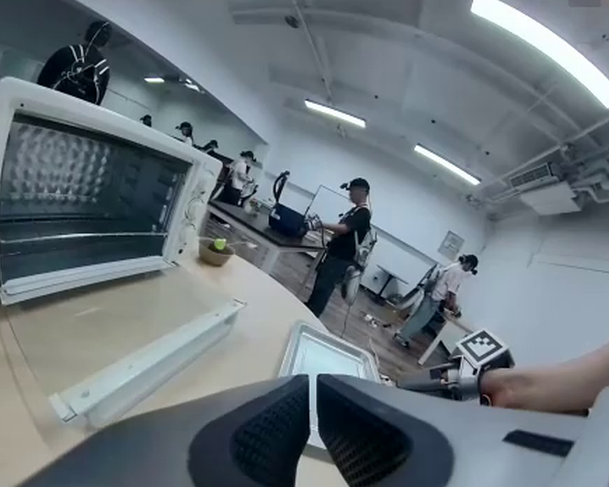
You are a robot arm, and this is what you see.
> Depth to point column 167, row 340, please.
The estimated depth of point column 167, row 340 from the camera is 0.215 meters.
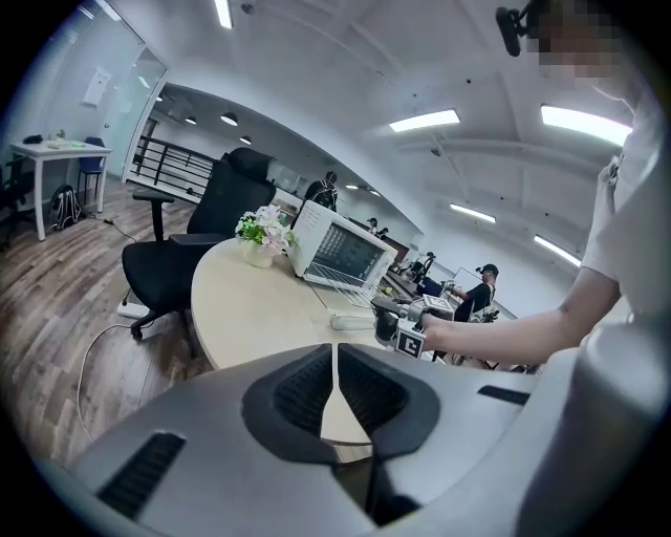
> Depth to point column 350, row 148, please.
The estimated depth of point column 350, row 148 from the camera is 3.309 meters.
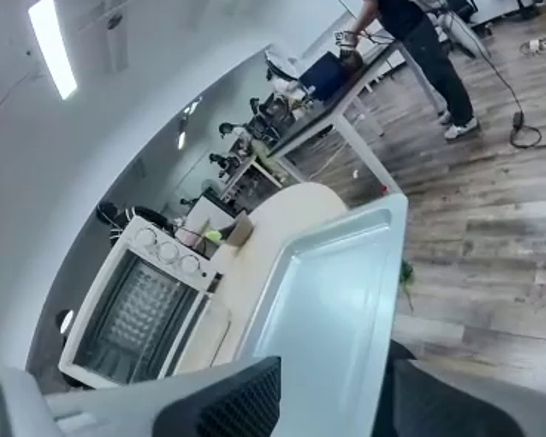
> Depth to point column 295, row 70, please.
The estimated depth of point column 295, row 70 from the camera is 1.467 meters.
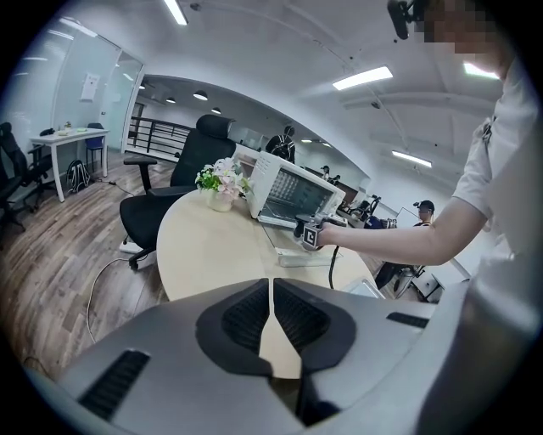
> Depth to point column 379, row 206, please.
The estimated depth of point column 379, row 206 from the camera is 4.141 meters.
